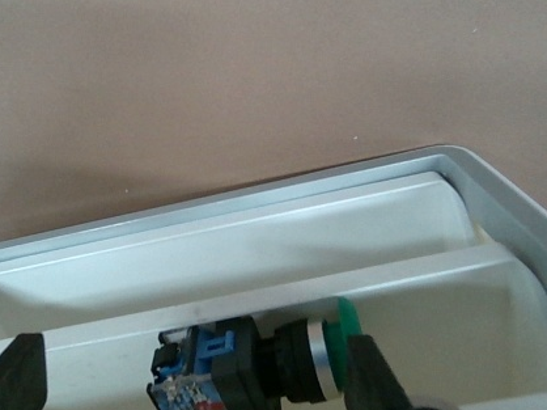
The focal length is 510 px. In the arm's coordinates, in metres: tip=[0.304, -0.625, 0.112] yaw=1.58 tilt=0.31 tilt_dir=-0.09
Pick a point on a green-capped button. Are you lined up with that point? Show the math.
Green-capped button: pixel (249, 375)
Spot straight below the gripper: (200, 316)
Gap right in the picture: about 0.017 m
Gap up in the picture: about -0.005 m
Picture right, in the arm's axes = (cos(yaw), sin(yaw)) = (cos(1.58), sin(1.58)) = (-0.009, 1.000)
Picture up, in the arm's axes = (-sin(yaw), cos(yaw)) = (-1.000, -0.009)
Move = gap right * picture right + gap up * picture up = 0.017 * (-0.009, 1.000) + (-0.005) * (-1.000, -0.009) = (0.005, 0.017) m
Goal = tip + move = (0.304, -0.625) + (0.005, 0.017) = (0.309, -0.608) m
Distance to move = sqrt(0.005^2 + 0.017^2) = 0.018 m
Lined up (within 0.02 m)? 0.018 < 0.02, so yes
